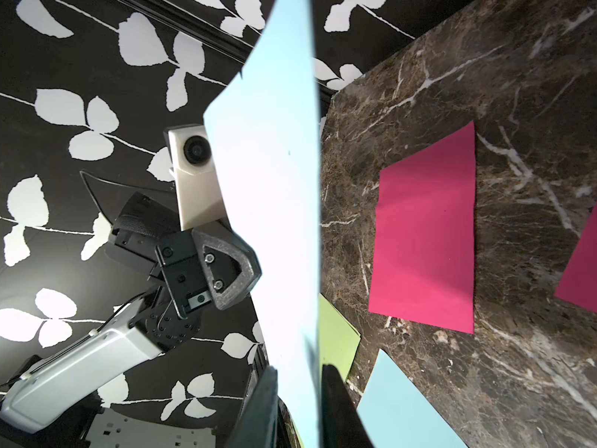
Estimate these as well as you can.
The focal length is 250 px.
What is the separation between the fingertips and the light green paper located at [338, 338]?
Distance from the claw tips to the light green paper located at [338, 338] is estimated at 34.4 cm.
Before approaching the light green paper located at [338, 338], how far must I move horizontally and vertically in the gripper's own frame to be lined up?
The in-plane displacement from the gripper axis to the light green paper located at [338, 338] amounts to 6.7 cm to the right and 24.5 cm down.
